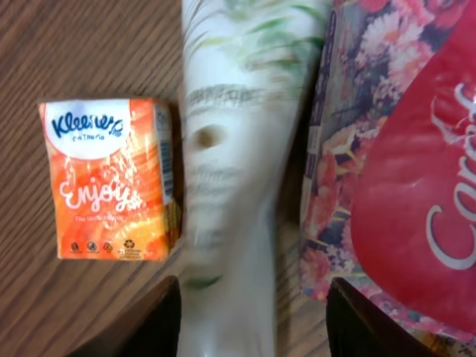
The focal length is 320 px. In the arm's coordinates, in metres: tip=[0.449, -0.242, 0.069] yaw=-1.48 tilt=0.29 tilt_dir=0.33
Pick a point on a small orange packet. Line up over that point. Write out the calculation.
Small orange packet: pixel (108, 134)
Spot straight below the gripper: (262, 222)
Offset right in the picture: about -0.065 m
Offset up in the picture: about 0.046 m
Picture right, in the arm's axes = (cos(yaw), sin(yaw)) = (cos(-1.48), sin(-1.48)) = (0.091, -0.996)
Picture up, in the arm's axes = (-sin(yaw), cos(yaw)) = (0.996, 0.091)
Move = offset right * picture right + offset up * picture up = -0.065 * (0.091, -0.996) + 0.046 * (0.996, 0.091) = (0.040, 0.069) m
Goal = tip + move = (0.449, -0.242) + (0.040, 0.069) = (0.489, -0.173) m
Length of the move = sqrt(0.040^2 + 0.069^2) = 0.080 m
Lined up before the move (within 0.02 m)? 0.080 >= 0.02, so no
